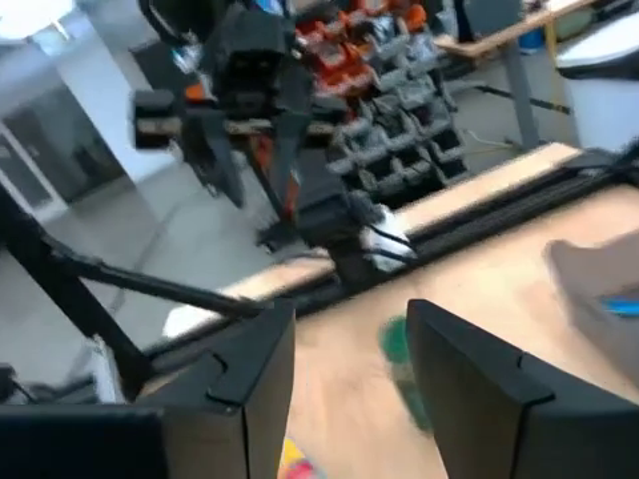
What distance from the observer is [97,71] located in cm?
444.6

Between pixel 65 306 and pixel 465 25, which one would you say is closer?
pixel 65 306

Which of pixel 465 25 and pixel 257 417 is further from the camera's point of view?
pixel 465 25

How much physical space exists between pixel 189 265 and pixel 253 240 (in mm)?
545

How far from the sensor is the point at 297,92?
0.373 metres

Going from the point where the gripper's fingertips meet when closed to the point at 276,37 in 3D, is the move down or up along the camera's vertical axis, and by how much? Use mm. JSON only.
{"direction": "up", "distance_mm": 170}

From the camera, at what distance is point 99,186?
4703 millimetres

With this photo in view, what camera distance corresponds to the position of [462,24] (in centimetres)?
197.8

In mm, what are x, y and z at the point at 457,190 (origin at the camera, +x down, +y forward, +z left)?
(-80, 716, -226)

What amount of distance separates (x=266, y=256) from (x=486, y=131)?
1780mm

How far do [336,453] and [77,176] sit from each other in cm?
503.1

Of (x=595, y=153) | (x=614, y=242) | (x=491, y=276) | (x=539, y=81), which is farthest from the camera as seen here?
(x=539, y=81)

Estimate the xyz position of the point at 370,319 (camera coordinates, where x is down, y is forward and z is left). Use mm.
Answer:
(102, 548, -64)

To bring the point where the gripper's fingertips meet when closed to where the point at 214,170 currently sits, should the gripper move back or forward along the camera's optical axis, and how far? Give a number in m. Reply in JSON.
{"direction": "forward", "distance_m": 0.235}

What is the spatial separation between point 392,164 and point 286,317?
7.187 feet

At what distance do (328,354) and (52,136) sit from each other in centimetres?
492.9

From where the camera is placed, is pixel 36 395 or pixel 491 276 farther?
pixel 36 395

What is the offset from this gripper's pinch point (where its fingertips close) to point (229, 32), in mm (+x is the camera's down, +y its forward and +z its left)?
(-174, 209, 75)

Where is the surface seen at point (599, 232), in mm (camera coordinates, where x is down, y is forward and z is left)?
(-8, 505, -325)

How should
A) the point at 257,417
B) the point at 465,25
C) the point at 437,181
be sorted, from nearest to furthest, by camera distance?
the point at 257,417 → the point at 465,25 → the point at 437,181

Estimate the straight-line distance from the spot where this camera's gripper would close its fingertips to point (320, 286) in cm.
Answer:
53.0

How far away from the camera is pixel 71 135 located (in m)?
4.458

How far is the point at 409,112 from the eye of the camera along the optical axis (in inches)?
84.05

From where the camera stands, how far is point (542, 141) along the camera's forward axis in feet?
8.115

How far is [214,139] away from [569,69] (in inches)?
76.43

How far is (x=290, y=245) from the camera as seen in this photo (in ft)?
9.193

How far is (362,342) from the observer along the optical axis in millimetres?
521
